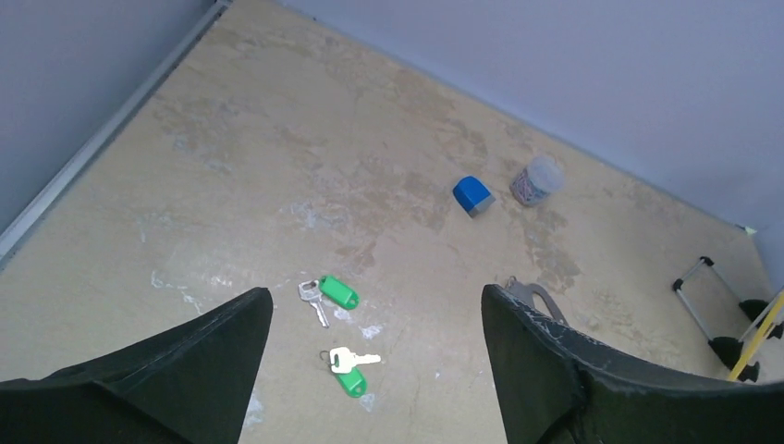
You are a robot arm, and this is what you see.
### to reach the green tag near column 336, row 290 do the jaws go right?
No

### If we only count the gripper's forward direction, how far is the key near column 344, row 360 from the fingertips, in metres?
I'd say 0.088 metres.

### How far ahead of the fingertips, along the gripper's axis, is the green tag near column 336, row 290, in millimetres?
Approx. 155 millimetres.

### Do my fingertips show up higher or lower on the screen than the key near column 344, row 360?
The fingertips are higher in the shot.

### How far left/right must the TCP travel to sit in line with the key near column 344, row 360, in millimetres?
Best guess: 46 millimetres left.

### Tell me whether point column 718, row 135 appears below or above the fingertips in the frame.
In the frame, point column 718, row 135 is above the fingertips.

